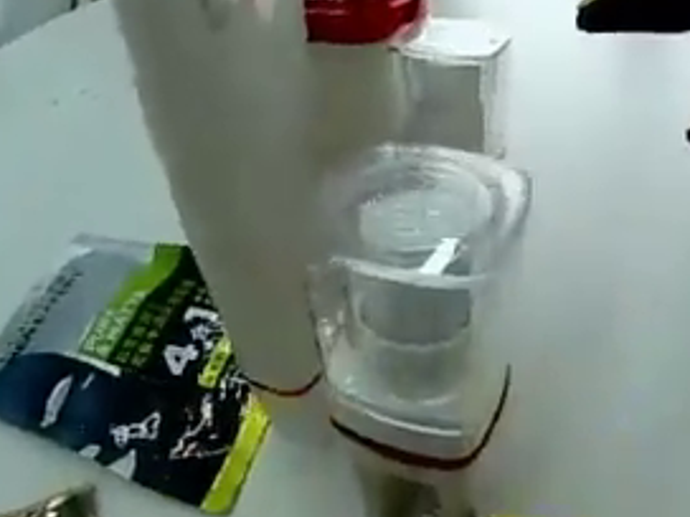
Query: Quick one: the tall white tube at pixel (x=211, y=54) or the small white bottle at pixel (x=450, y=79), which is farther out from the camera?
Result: The small white bottle.
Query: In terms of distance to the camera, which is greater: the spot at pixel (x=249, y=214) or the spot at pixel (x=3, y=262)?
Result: My answer is the spot at pixel (x=3, y=262).
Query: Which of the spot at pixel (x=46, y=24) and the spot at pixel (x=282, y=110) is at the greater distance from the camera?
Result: The more distant is the spot at pixel (x=46, y=24).
